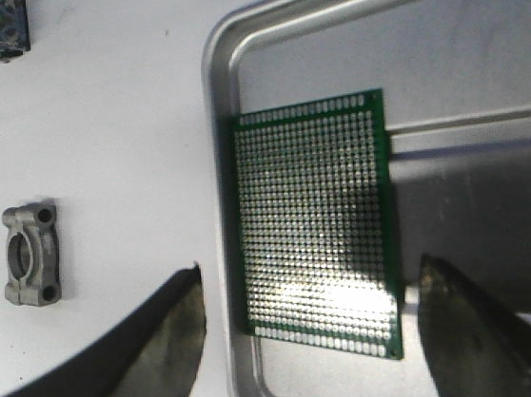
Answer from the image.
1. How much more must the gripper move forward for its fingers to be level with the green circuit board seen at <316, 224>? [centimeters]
3.8
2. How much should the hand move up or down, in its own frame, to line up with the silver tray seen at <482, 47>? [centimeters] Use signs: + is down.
-5.8
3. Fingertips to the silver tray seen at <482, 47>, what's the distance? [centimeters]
7.7
